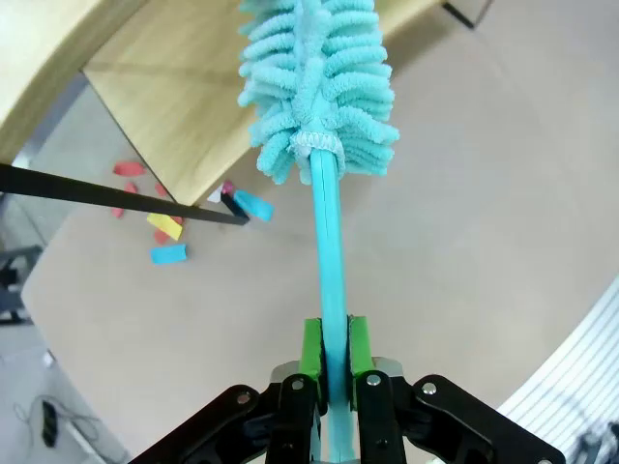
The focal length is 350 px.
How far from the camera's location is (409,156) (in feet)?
1.287

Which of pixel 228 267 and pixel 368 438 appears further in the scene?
pixel 228 267

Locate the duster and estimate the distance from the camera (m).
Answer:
(315, 77), 0.124 m

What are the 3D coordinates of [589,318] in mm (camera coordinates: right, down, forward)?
(511, 136, 508)

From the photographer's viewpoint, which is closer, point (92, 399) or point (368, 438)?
point (368, 438)

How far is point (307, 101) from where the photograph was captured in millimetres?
124

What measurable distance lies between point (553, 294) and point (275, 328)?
1.177 feet

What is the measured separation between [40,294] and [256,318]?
380 mm

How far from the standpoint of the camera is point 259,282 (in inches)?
16.08

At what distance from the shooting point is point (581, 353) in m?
0.509

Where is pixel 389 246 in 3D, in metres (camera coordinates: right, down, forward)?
(0.082, -0.001, 0.396)

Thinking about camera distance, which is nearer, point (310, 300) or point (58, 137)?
point (310, 300)

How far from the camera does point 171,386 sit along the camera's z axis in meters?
0.421

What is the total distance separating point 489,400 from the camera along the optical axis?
0.387 m

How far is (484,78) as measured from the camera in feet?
1.254

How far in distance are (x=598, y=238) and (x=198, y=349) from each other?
21.93 inches

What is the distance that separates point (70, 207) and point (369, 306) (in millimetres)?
1671

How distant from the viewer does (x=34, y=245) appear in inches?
57.14
